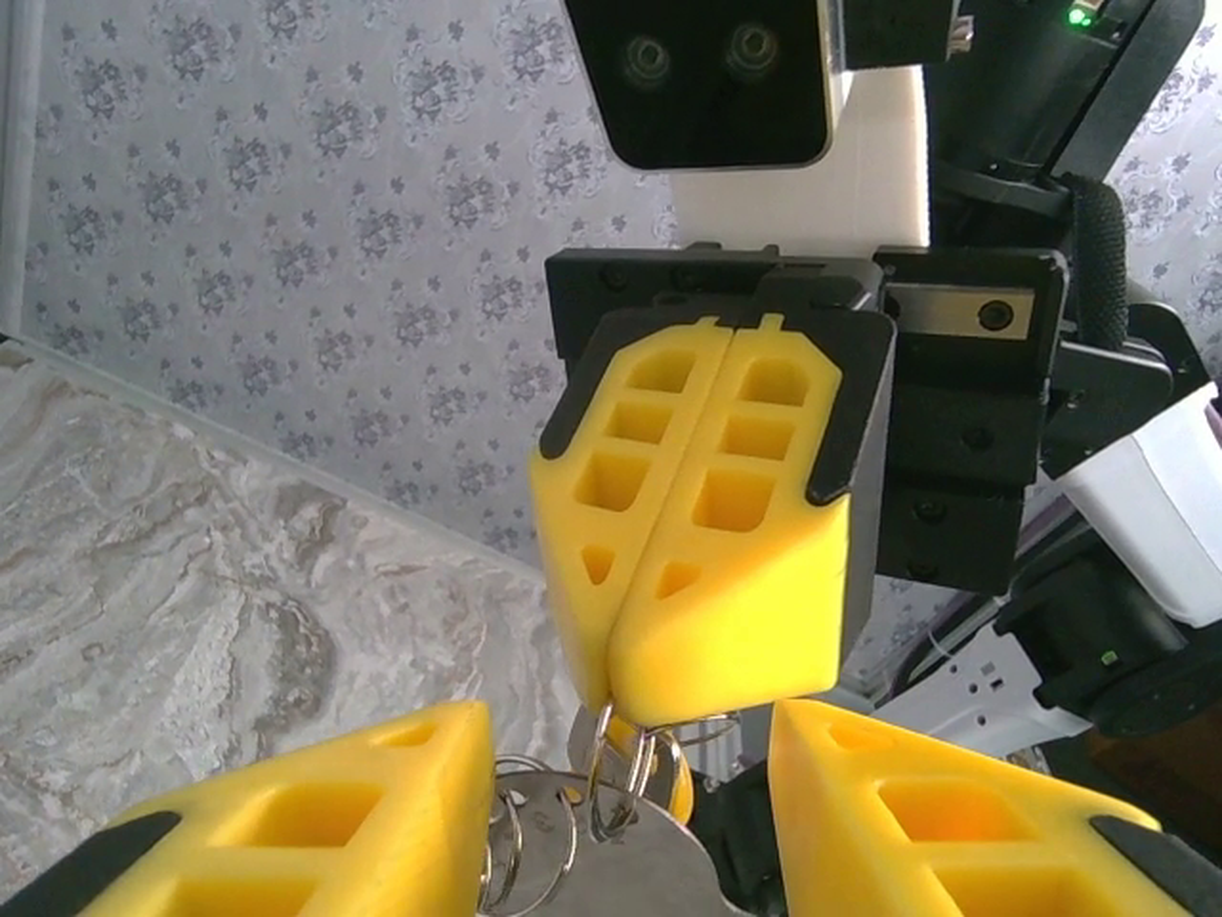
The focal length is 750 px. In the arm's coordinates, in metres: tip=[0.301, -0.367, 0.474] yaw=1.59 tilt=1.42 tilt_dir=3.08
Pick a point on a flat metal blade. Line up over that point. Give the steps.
Flat metal blade: at (631, 870)
Where the gripper would land: (549, 834)
Error right in the picture ≈ 0.014 m
Error up in the picture ≈ 0.000 m
Picture right, in the arm's axes = (cos(yaw), sin(yaw)) = (cos(1.59), sin(1.59)) = (-0.019, 1.000)
Picture up, in the arm's axes = (-sin(yaw), cos(yaw)) = (-1.000, -0.019)
Move = error right · picture right + error up · picture up = 0.014 · (-0.019, 1.000) + 0.000 · (-1.000, -0.019) = (0.000, 0.014) m
New position = tip + move = (0.301, -0.367) + (0.000, 0.014) = (0.301, -0.353) m
Length of the move = √(0.000² + 0.014²) = 0.014 m
Already lined up (within 0.02 m)? 0.014 < 0.02, so yes
